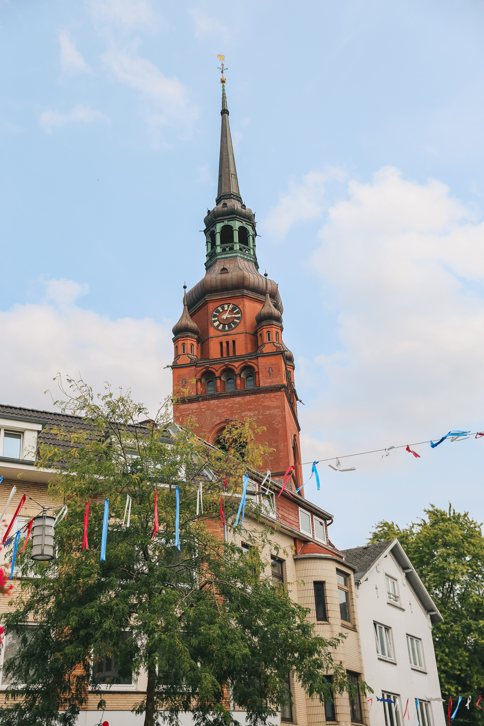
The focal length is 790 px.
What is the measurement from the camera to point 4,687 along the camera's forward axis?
818 inches

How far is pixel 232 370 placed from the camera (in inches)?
2557

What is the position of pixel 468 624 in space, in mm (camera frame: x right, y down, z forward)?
(11886, 13690, 41594)

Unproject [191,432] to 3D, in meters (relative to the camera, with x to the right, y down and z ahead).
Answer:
(-1.30, 1.79, 20.50)

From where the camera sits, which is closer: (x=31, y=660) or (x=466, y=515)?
(x=31, y=660)

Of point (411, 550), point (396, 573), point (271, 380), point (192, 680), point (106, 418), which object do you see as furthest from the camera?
point (271, 380)

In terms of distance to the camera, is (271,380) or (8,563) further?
(271,380)

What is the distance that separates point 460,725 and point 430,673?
5672 millimetres

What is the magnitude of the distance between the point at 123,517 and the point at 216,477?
10.2 ft

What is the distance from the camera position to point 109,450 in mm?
19484

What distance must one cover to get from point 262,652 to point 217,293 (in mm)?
53650

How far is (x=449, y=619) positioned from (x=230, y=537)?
21.4 meters

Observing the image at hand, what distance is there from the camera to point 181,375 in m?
64.9

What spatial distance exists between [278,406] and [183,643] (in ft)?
148

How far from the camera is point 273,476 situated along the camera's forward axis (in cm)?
5819

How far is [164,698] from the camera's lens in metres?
18.0

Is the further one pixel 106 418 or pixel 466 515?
pixel 466 515

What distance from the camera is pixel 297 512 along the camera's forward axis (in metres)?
34.0

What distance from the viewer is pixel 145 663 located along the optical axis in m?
16.3

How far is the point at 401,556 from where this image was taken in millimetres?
39094

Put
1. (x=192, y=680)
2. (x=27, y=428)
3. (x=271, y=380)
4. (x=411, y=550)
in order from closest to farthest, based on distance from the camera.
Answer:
(x=192, y=680) < (x=27, y=428) < (x=411, y=550) < (x=271, y=380)

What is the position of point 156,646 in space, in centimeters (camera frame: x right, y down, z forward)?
(-175, 580, 1625)

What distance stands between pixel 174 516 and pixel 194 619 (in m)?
2.64
